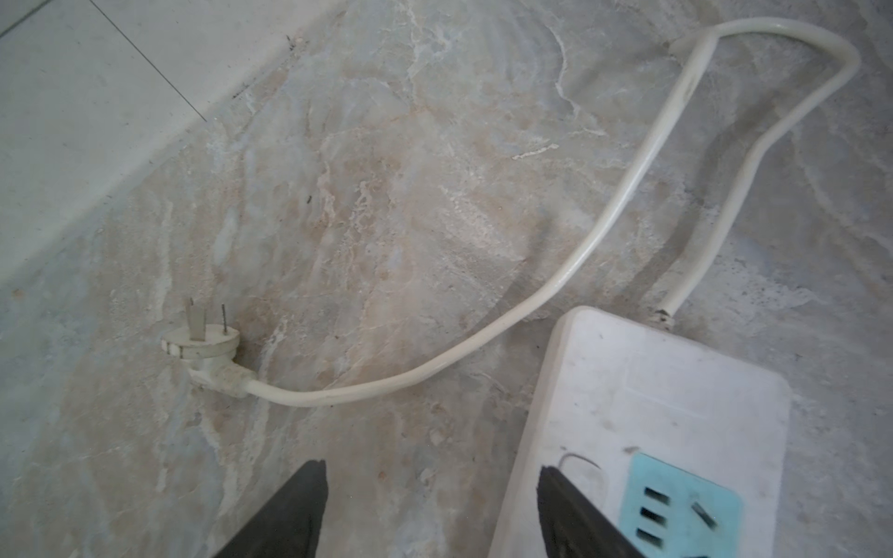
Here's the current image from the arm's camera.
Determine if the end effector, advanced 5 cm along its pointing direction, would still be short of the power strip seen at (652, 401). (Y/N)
N
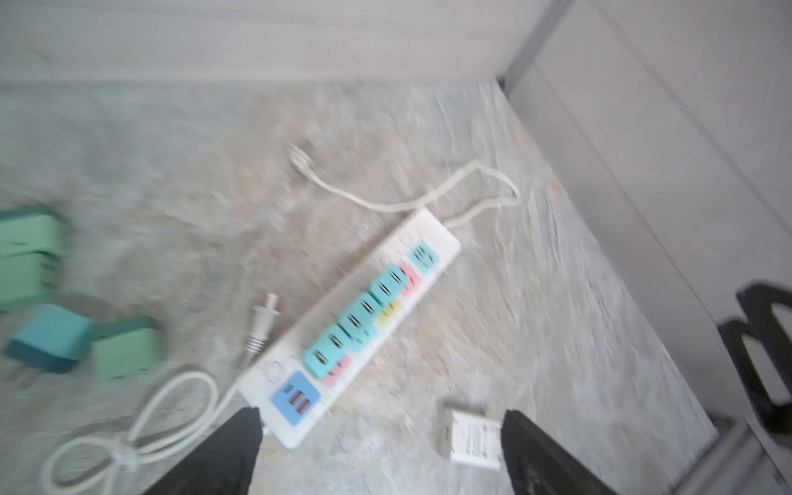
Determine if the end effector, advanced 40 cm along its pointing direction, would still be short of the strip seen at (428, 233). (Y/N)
N
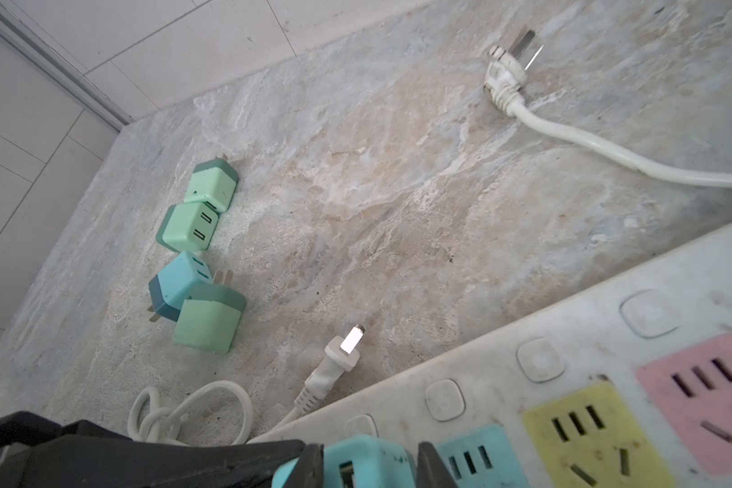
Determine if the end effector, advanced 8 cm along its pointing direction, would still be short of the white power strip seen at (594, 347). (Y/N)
N
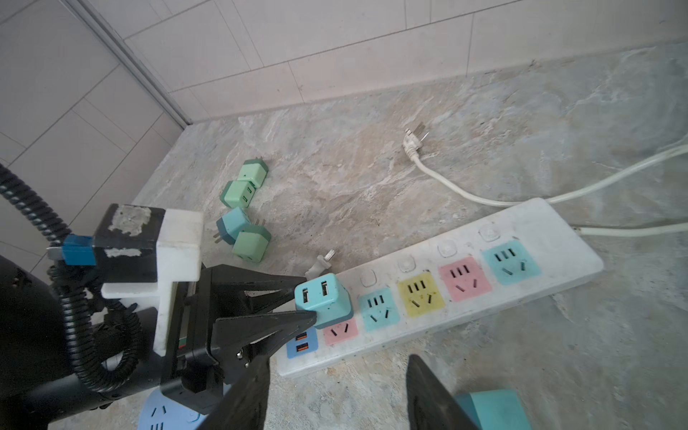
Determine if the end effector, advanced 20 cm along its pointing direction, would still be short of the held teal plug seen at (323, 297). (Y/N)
N
